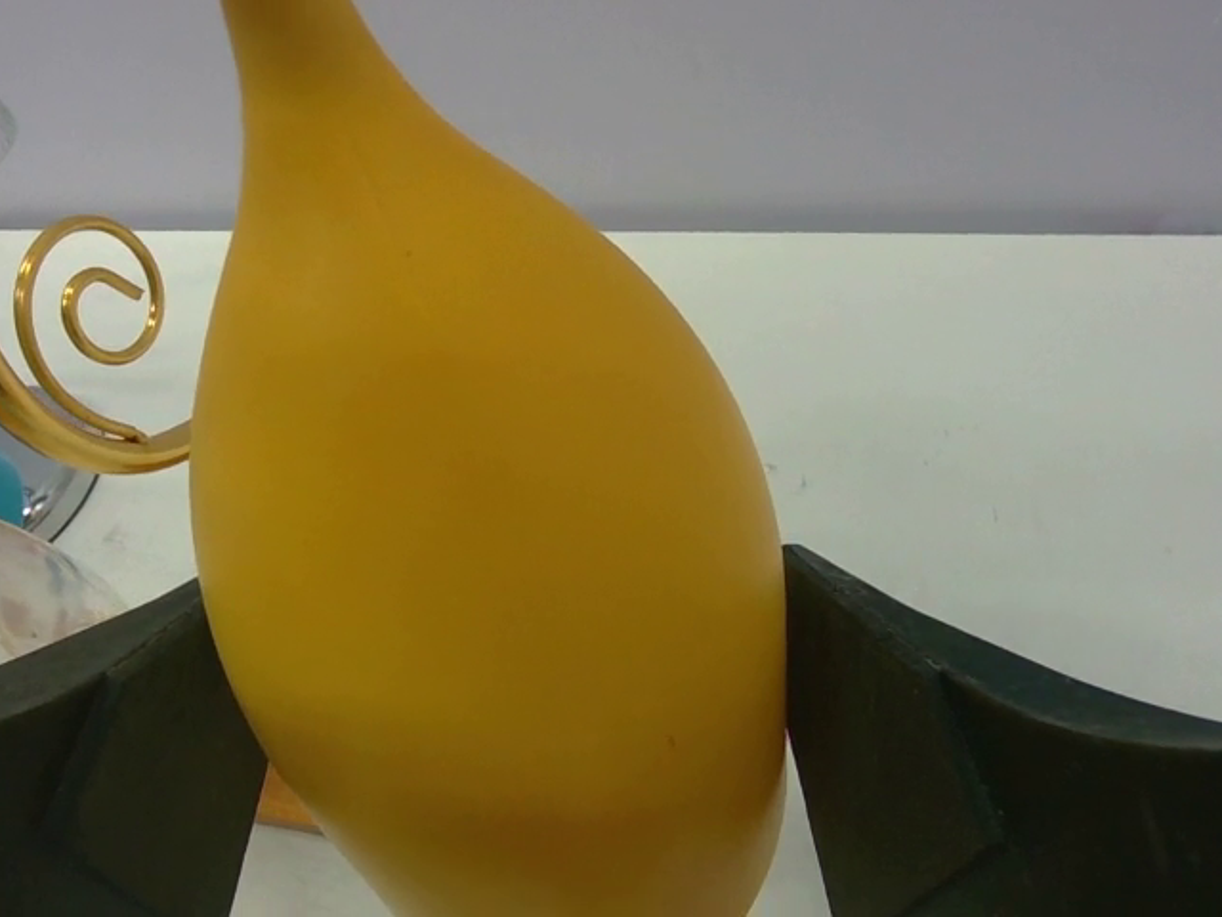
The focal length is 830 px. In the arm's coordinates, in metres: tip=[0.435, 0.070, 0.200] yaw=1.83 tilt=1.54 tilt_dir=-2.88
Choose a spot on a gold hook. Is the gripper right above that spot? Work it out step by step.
Gold hook: at (113, 449)
Spot straight below the gripper: (532, 558)
Gap right in the picture ≈ -0.098 m
Gap up in the picture ≈ 0.040 m
Picture right, in the arm's axes = (cos(yaw), sin(yaw)) = (cos(1.83), sin(1.83)) = (-0.256, 0.967)
Picture up, in the arm's axes = (-sin(yaw), cos(yaw)) = (-0.967, -0.256)
Move = gap right × picture right + gap up × picture up = -0.098 × (-0.256, 0.967) + 0.040 × (-0.967, -0.256) = (-0.014, -0.105) m
Goal = tip + move = (0.435, 0.070) + (-0.014, -0.105) = (0.421, -0.035) m
Length of the move = √((-0.014)² + (-0.105)²) = 0.106 m
Lined up (within 0.02 m)? 0.106 ≥ 0.02, so no
